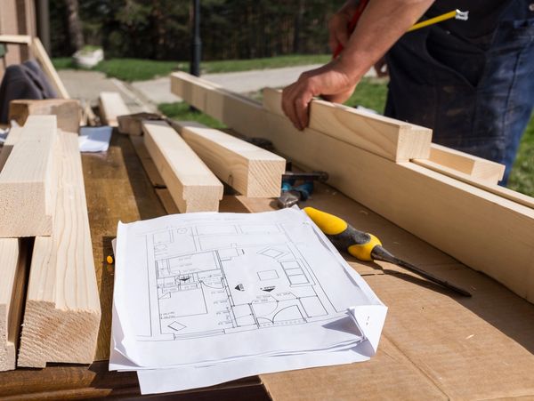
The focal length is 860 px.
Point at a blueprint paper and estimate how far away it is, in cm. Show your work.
Position in the image: (235, 299)
Edges: (115, 293), (384, 307)
Apparent span = √((384 − 115)² + (307 − 293)²) = 269 px
Physical span ≈ 24.1 cm
Depth = focal length × physical span ÷ apparent span = 860 × 24.1 ÷ 269 = 77.0 cm
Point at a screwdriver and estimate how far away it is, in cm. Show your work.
Position in the image: (367, 245)
Edges: (304, 210), (470, 295)
Apparent span = √((470 − 304)² + (295 − 210)²) = 186 px
Physical span ≈ 19.3 cm
Depth = focal length × physical span ÷ apparent span = 860 × 19.3 ÷ 186 = 89.2 cm
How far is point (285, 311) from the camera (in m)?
0.756
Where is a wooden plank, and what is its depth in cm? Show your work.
Position in the image: (62, 276)
Edges: (55, 361), (75, 133)
Apparent span = √((75 − 55)² + (361 − 133)²) = 229 px
Physical span ≈ 18.9 cm
Depth = focal length × physical span ÷ apparent span = 860 × 18.9 ÷ 229 = 71.0 cm
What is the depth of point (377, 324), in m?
0.750
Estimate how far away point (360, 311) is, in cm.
75.2
